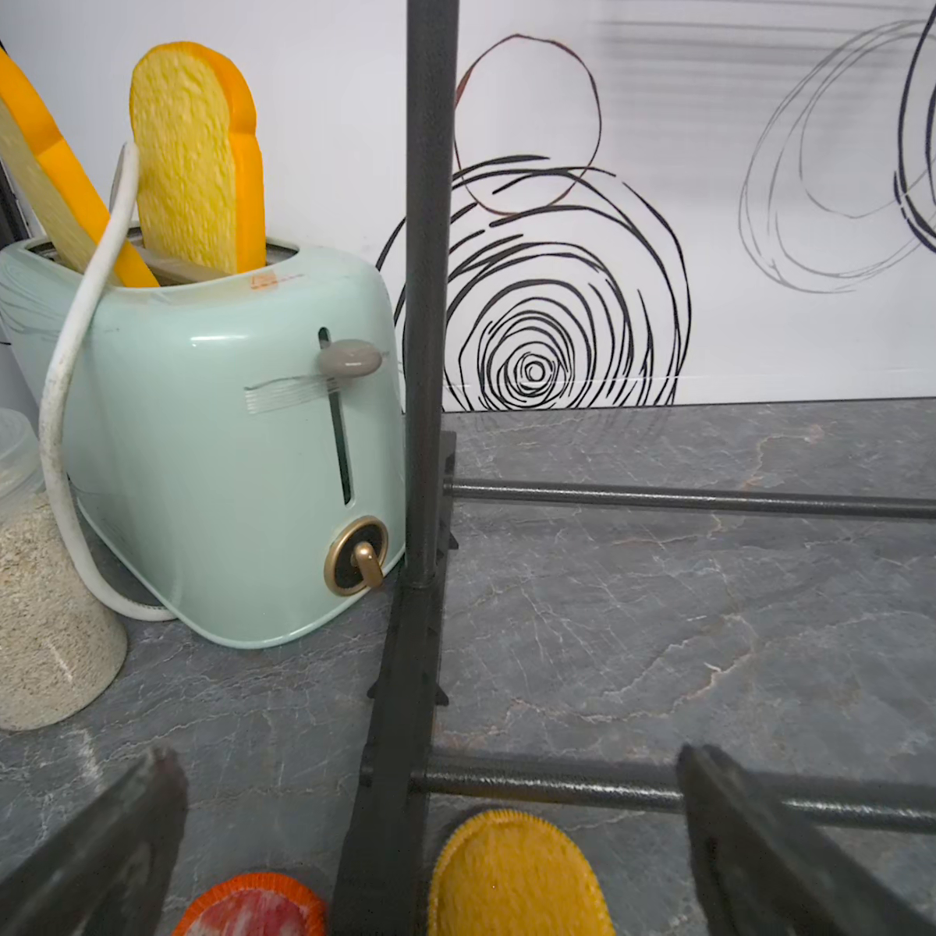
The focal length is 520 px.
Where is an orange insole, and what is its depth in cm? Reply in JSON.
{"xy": [517, 877], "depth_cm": 18.5}
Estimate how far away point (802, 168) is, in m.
0.45
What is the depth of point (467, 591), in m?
0.30
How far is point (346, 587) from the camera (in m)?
0.26
